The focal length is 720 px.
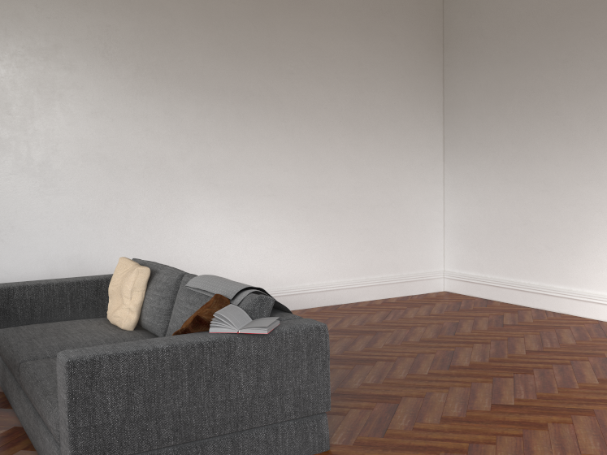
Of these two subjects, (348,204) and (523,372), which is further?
(348,204)

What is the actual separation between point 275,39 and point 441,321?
3.21m

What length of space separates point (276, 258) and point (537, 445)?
4.16 m

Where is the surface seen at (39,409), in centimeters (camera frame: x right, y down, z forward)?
(-125, 86, 346)

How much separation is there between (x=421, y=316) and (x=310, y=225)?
59.4 inches

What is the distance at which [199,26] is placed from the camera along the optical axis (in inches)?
269

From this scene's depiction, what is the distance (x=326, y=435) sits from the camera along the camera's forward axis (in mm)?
3547

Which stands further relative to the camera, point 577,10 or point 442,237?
point 442,237

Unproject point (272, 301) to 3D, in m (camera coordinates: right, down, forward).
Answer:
(-0.15, 0.37, 3.60)

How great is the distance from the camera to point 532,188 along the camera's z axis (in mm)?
7170

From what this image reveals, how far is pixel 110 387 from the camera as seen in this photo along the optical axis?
3017 mm

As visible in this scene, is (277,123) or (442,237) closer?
(277,123)

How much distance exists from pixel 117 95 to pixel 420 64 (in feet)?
11.3

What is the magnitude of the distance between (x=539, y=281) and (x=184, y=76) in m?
4.01

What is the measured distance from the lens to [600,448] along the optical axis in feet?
11.3

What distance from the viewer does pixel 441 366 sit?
5.08m

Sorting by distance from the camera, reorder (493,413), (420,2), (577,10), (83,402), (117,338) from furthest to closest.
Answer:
(420,2) > (577,10) > (117,338) > (493,413) > (83,402)

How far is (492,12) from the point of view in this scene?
24.8 ft

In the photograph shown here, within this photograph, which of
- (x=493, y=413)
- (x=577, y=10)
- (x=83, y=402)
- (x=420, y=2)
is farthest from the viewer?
(x=420, y=2)

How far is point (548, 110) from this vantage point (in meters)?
6.95

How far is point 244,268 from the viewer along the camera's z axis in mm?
7176

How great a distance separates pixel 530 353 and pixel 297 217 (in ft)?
9.64

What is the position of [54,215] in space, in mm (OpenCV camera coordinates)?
(-2131, -98, 6289)
